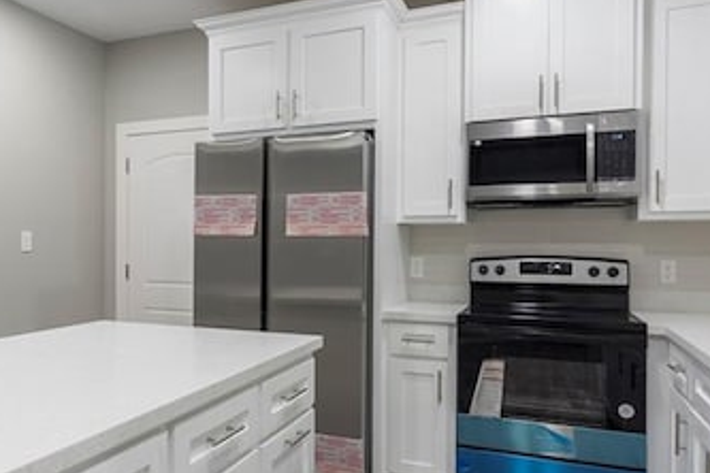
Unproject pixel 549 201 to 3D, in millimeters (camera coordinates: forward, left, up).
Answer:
(3066, -887, 161)

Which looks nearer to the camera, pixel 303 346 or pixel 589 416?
pixel 303 346

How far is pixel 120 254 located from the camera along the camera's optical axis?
4253 millimetres

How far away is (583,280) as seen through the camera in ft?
10.1

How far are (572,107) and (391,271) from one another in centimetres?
113

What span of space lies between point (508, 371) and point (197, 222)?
174cm

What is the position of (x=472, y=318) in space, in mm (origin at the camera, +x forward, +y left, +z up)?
(2897, -514, -379)

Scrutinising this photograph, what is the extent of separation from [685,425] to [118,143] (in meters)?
3.71

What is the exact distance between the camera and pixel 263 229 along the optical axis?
315cm

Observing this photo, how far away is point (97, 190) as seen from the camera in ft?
13.9

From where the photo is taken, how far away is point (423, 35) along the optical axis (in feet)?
10.8

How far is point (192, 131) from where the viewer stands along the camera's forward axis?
4.08 m

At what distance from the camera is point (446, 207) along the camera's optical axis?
127 inches

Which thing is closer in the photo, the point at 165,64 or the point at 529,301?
the point at 529,301

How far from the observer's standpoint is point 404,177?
331cm

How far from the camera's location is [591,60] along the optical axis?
298 centimetres

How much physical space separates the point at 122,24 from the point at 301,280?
2291 mm

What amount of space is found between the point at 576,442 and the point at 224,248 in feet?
6.17

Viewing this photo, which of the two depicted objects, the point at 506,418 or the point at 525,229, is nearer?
the point at 506,418

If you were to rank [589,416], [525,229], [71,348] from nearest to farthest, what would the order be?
[71,348], [589,416], [525,229]

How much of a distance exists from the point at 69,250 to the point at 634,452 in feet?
11.3

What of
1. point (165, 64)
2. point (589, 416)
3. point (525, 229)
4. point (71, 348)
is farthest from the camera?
point (165, 64)

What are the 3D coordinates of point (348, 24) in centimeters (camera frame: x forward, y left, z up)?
(315, 5, 107)
